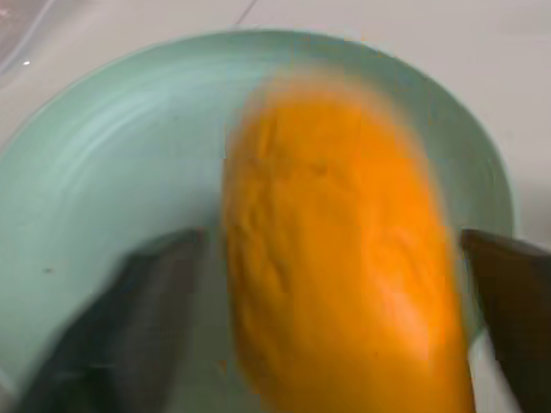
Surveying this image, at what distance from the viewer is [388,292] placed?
70 mm

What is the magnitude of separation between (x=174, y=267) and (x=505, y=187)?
4.52 inches

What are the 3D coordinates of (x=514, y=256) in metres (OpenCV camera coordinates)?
(0.047, 0.010, 0.079)

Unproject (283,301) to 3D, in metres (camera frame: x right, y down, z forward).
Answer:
(0.002, 0.017, 0.073)

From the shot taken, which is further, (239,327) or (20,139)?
(20,139)

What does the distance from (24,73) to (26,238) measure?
5.27 inches

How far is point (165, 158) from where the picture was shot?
0.187 m

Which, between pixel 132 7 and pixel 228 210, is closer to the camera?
pixel 228 210

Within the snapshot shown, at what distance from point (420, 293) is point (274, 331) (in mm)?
27

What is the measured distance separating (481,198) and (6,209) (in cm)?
17.6

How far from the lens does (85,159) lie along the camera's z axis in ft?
0.610

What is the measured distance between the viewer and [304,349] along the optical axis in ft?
0.231

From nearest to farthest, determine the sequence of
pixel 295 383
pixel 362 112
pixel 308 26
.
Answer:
pixel 295 383
pixel 362 112
pixel 308 26

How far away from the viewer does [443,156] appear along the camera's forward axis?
0.167 metres

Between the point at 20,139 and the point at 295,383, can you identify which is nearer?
the point at 295,383

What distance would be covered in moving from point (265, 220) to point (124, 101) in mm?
150

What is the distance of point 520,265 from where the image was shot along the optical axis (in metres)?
0.078

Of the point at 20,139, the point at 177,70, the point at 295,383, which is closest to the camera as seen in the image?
the point at 295,383

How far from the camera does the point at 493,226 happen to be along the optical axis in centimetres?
13.6

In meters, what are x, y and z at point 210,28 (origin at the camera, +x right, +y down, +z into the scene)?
(-0.040, -0.111, 0.261)

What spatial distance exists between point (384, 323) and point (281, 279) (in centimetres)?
1.9

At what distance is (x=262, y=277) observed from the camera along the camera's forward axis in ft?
0.251

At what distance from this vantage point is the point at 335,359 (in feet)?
0.224
